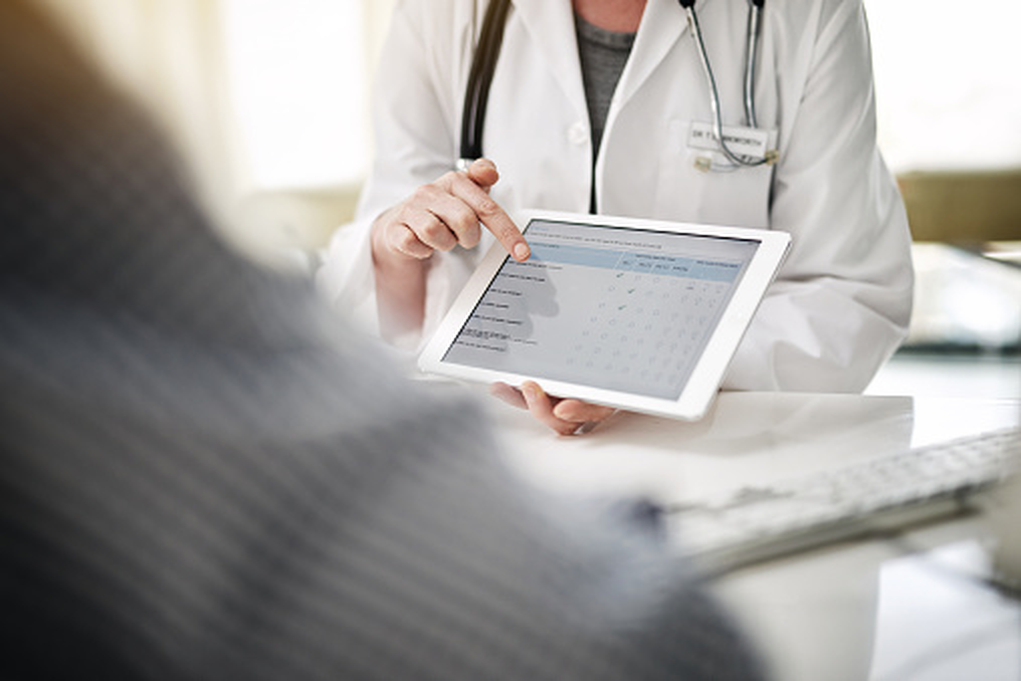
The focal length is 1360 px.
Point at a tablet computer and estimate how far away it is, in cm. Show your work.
Location: (611, 312)
Edges: (431, 340), (764, 292)
Span in pixels = √((764 − 431)² + (340 − 292)²) = 336 px
Real span ≈ 24.7 cm
Depth = focal length × real span / span in pixels = 1360 × 24.7 / 336 = 100.0 cm
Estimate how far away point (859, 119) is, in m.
1.245
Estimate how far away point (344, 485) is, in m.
0.605
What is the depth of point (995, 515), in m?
0.856
